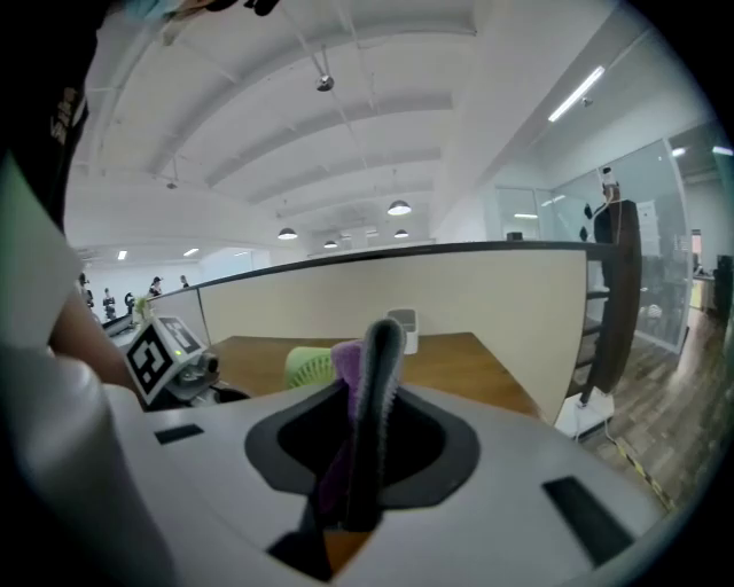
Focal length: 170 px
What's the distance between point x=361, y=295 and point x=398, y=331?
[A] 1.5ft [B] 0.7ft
A
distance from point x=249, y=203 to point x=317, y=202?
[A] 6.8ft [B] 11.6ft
A
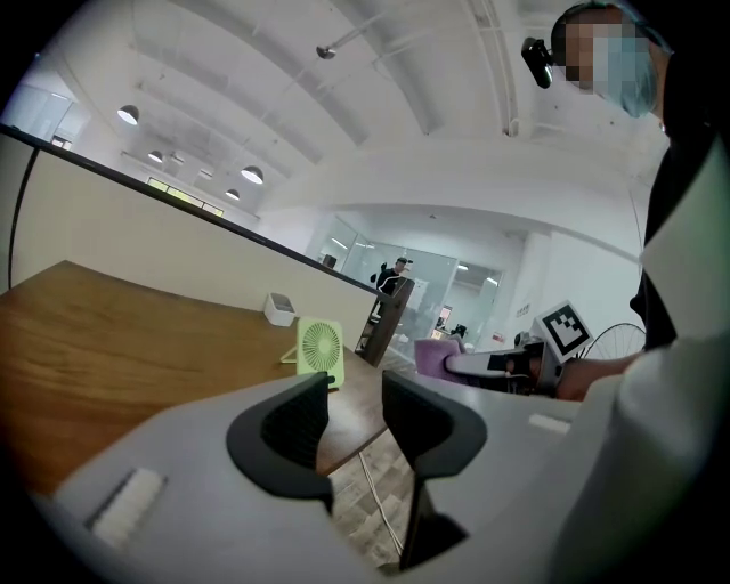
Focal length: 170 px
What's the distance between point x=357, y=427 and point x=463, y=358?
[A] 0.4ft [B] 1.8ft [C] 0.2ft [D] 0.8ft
D
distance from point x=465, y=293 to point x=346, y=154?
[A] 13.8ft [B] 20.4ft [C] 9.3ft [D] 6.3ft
A
